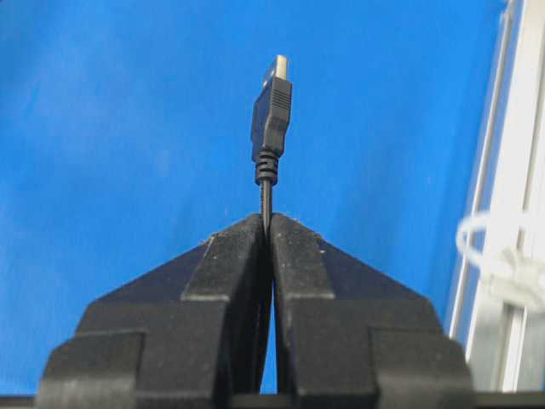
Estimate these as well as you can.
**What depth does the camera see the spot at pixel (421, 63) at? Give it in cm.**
Depth: 27.1 centimeters.

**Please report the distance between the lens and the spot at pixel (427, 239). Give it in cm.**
23.8 centimeters or so.

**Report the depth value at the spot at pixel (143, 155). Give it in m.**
That's 0.245 meters.

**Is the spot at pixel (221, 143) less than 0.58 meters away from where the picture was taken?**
Yes

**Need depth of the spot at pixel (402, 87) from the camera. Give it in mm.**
266 millimeters.

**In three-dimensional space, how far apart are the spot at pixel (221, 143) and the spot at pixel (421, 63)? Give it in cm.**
Around 10.7 centimeters, point to point.

